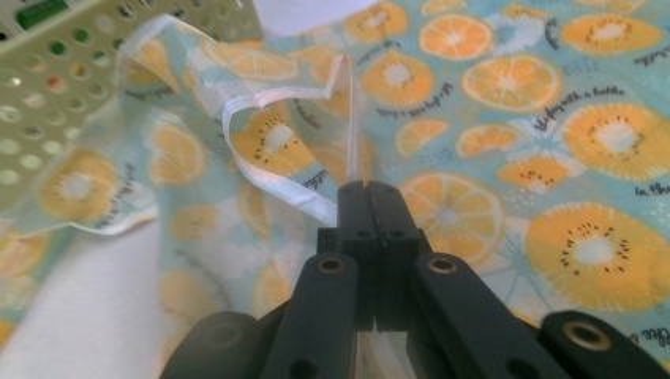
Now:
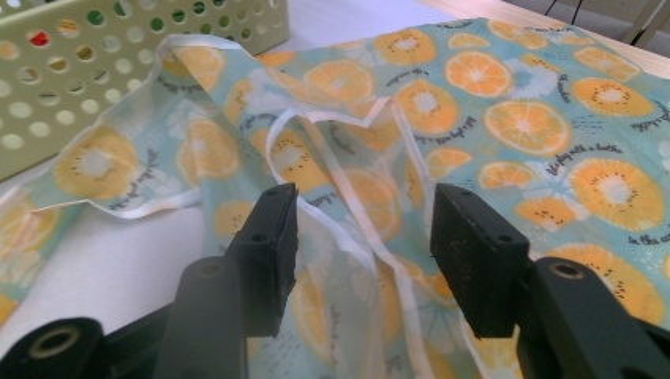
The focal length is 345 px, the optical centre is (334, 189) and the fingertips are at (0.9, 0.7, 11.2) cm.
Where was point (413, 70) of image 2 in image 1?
[384, 44]
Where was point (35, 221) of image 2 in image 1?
[23, 248]
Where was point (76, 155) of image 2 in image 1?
[56, 181]
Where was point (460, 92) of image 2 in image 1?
[435, 59]
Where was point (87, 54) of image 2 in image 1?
[59, 86]
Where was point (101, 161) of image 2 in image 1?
[82, 183]
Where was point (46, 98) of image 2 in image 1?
[29, 132]
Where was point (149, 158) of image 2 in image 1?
[128, 173]
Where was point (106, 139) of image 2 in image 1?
[84, 161]
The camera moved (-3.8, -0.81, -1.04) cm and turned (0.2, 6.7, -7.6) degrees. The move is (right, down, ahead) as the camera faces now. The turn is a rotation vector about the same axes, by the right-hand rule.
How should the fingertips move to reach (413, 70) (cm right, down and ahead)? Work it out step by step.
In image 1: (384, 44)
Lens distortion: small
Corrected for the turn = (384, 44) rotated by (-0.2, -6.7, 7.6) degrees = (362, 52)
Parallax in x = 362 - 413 = -51 px
Pixels from centre = 362 - 334 = 28 px
Depth = (focal length * move right - pixels from centre * move ahead) / parallax = (345 * (-3.8) - 28 * (-1.04)) / (-51) = (-1311 - (-29.12)) / (-51) = -1281.88 / (-51) = 25.1 cm
Right of the camera = (x - centre x) * depth / focal length = (413 - 334) * 25.1 / 345 = 5.7 cm
Down from the camera = (y - centre y) * depth / focal length = (70 - 189) * 25.1 / 345 = -8.7 cm
From the fingertips = (right, down, depth) - fingertips = (5.7, -8.7, 25.1) - (0.9, 0.7, 11.2) = (4.8, -9.4, 13.9) cm
Between the fingers? no
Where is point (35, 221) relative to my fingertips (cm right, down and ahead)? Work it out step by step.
In image 1: (23, 248)
Lens distortion: small
Corrected for the turn = (23, 248) rotated by (-0.2, -6.7, 7.6) degrees = (-65, 207)
Parallax in x = -65 - 35 = -100 px
Pixels from centre = -65 - 334 = -399 px
Depth = (focal length * move right - pixels from centre * move ahead) / parallax = (345 * (-3.8) - (-399) * (-1.04)) / (-100) = (-1311 - 414.96) / (-100) = -1725.96 / (-100) = 17.3 cm
Right of the camera: about -15.2 cm
Down from the camera: about 1.7 cm
From the fingertips = (right, down, depth) - fingertips = (-15.2, 1.7, 17.3) - (0.9, 0.7, 11.2) = (-16.1, 1.0, 6.1) cm
Between the fingers? no
